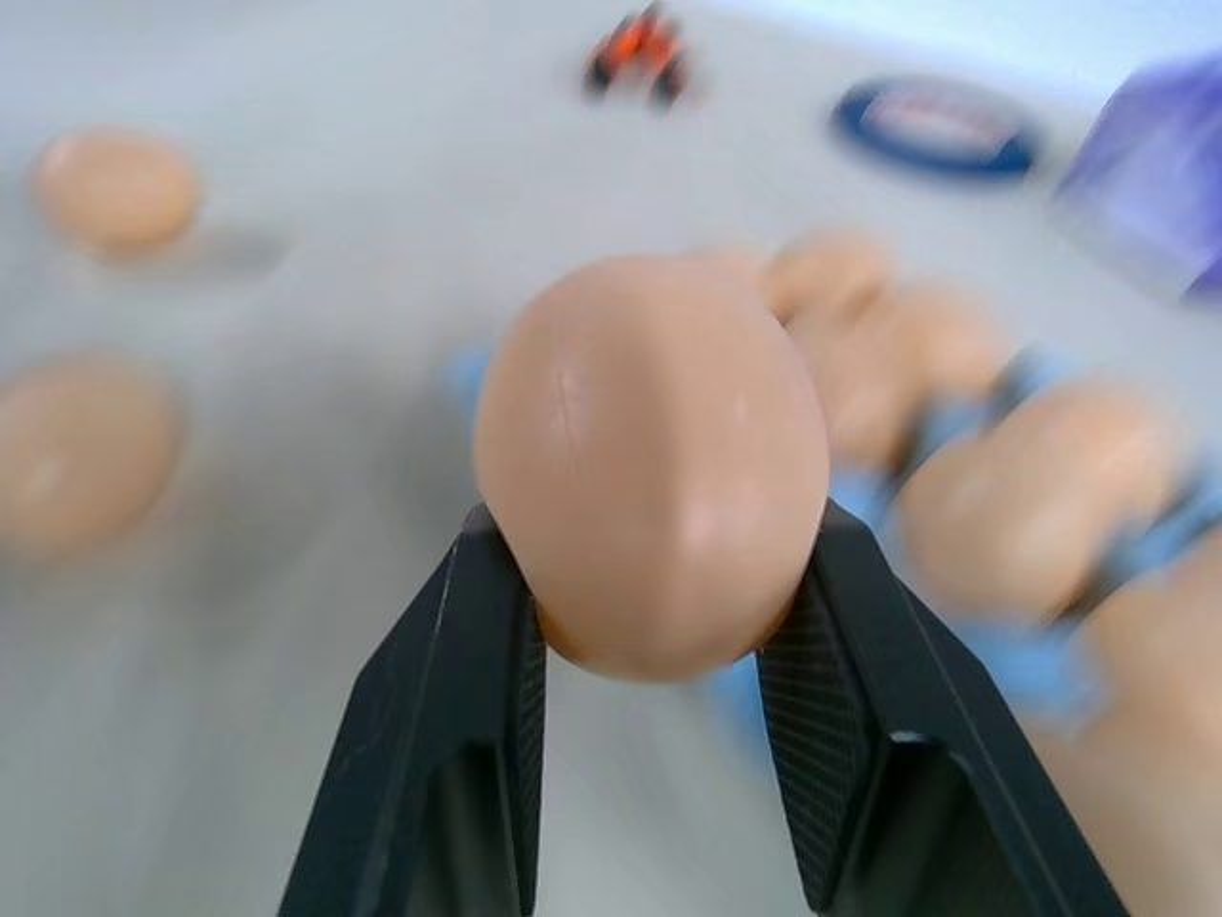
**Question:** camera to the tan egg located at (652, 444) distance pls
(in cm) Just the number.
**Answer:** 7

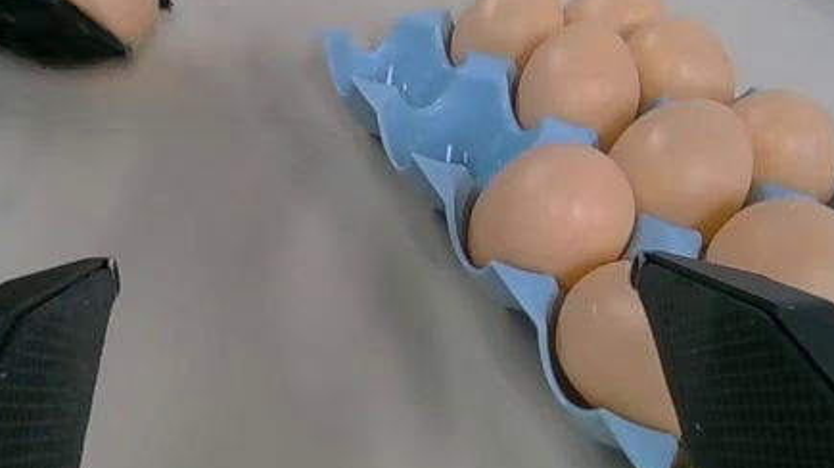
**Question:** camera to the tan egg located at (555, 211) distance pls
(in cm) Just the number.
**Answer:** 21

